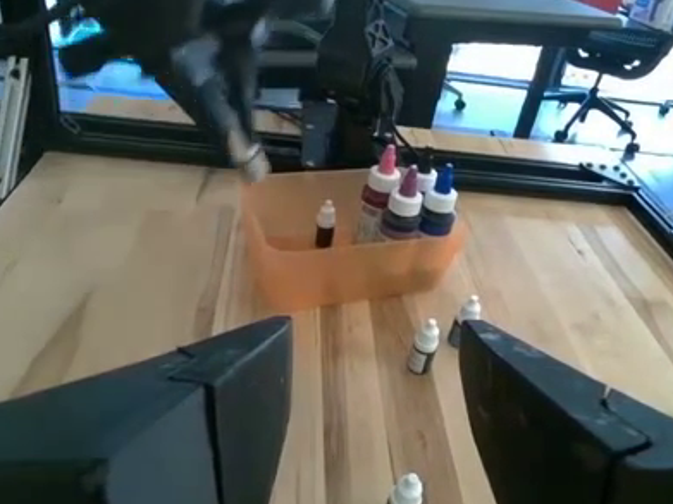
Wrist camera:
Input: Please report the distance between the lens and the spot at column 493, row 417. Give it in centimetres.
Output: Around 8.9 centimetres.
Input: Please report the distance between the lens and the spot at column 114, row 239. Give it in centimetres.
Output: Around 51.9 centimetres.
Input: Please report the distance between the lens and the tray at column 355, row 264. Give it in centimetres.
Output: Around 46.4 centimetres.
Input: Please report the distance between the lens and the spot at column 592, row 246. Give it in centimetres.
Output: Around 62.7 centimetres.
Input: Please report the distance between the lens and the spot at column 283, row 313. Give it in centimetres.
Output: Around 47.3 centimetres.
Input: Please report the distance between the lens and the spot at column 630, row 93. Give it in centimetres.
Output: Around 355.2 centimetres.
